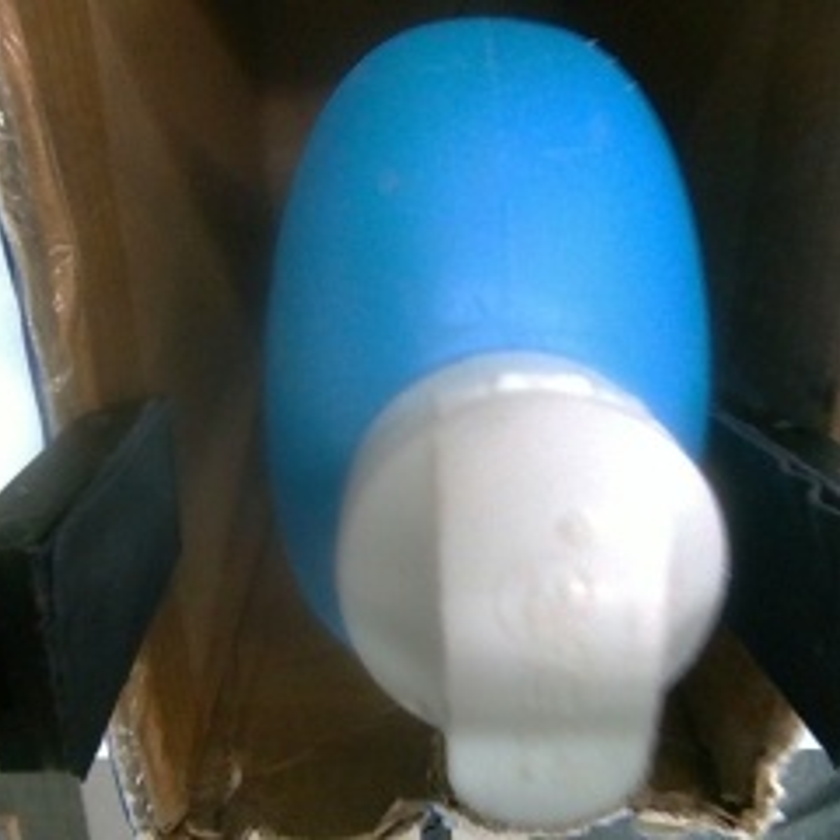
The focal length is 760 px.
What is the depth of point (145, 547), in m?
0.084
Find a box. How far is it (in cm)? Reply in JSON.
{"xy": [148, 99], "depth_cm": 12.2}
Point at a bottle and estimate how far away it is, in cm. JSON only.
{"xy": [502, 194], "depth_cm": 6.8}
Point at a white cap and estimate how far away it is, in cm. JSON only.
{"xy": [533, 568], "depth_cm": 5.0}
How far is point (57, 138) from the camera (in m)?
0.088
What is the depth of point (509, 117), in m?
0.071
